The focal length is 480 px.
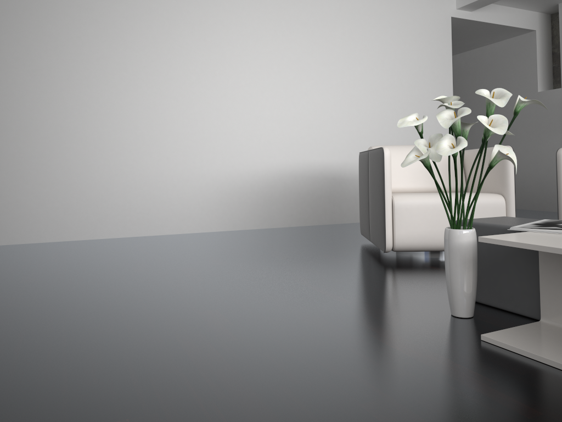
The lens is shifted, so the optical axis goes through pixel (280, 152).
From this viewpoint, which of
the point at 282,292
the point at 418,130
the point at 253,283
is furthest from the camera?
the point at 253,283

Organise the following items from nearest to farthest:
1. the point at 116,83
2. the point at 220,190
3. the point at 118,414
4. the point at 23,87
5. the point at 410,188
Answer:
the point at 118,414, the point at 410,188, the point at 23,87, the point at 116,83, the point at 220,190

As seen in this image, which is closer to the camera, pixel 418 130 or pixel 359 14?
pixel 418 130

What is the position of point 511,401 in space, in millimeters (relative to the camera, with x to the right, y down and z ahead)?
(517, 559, 1086)

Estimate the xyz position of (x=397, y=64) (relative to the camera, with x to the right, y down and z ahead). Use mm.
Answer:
(1246, -949, 5163)

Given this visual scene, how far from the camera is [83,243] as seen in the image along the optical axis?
11.9 ft

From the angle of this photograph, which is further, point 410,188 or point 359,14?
point 359,14

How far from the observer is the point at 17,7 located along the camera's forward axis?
369 centimetres

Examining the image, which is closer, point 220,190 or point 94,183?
point 94,183

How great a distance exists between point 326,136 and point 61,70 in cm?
243

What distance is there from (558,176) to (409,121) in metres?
2.03

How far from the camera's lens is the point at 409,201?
276cm

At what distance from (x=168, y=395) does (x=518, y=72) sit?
6.39 meters

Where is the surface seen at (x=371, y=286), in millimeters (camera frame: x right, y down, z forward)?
(408, 603, 2183)

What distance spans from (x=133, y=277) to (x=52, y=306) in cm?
53

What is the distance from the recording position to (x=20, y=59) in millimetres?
3682

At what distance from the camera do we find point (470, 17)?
5624mm

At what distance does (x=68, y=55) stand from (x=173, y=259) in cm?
196

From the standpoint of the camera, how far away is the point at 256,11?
451 centimetres

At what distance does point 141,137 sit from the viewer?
4.03 meters

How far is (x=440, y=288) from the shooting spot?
6.98ft

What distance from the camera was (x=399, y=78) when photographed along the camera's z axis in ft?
16.9

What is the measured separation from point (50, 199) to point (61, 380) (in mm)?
2793
